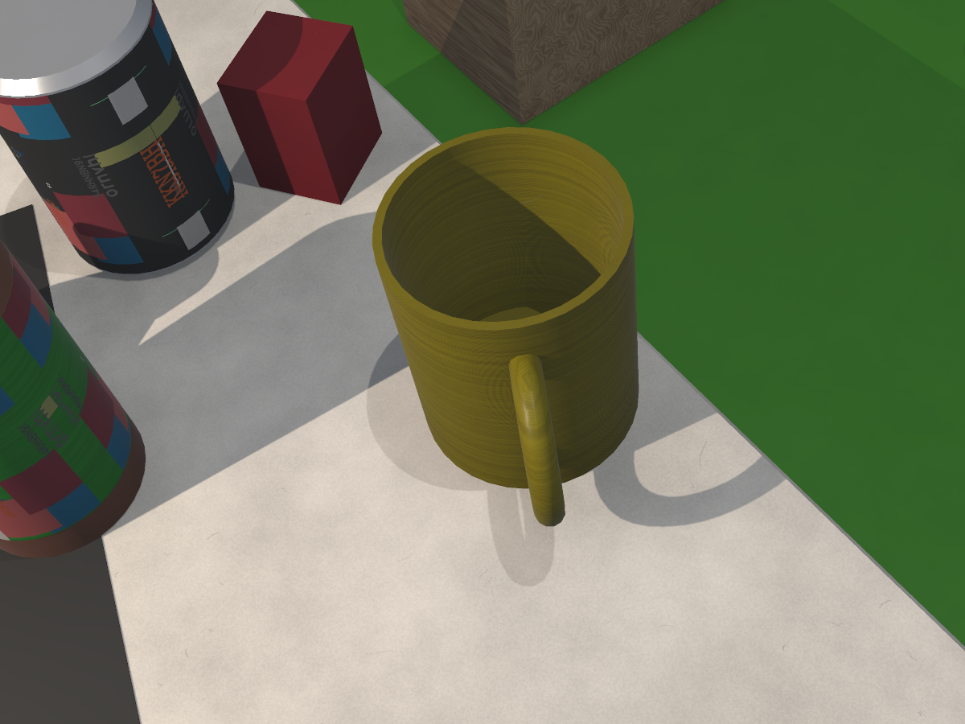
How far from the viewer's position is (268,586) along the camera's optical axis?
1.350 feet

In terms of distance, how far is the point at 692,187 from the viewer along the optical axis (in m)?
1.514

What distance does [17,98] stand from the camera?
411 millimetres

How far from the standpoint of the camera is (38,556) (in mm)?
427

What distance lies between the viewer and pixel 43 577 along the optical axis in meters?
0.424

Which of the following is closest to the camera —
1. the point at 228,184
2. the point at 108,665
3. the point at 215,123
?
the point at 108,665

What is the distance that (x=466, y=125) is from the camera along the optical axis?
162.7cm

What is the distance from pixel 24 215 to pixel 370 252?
16.3 centimetres

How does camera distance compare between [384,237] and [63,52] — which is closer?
[384,237]

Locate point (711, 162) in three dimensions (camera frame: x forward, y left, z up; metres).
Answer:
(1.534, -0.298, 0.260)

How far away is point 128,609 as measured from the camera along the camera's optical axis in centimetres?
41.3

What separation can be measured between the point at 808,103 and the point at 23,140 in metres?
1.314

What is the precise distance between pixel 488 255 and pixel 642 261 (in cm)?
105.0

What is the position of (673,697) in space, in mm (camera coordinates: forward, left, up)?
(372, -60, -106)

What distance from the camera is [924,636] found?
1.225 feet

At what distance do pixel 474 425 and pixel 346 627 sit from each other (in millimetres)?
82

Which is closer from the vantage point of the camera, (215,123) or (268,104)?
(268,104)

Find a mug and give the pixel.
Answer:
[508, 261]
